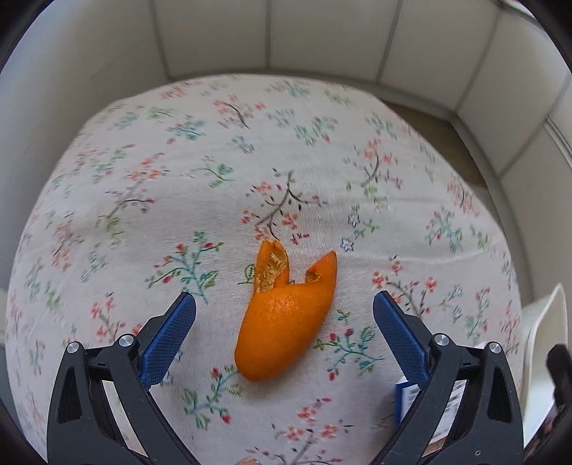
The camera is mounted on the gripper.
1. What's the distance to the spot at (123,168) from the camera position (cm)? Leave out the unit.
13.6
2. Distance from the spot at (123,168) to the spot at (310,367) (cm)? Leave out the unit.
19.1
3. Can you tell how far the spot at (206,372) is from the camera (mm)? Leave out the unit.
92
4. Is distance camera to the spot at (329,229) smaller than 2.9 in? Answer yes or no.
No
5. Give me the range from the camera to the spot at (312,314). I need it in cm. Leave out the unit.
9.6
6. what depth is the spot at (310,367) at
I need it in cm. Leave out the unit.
9.7
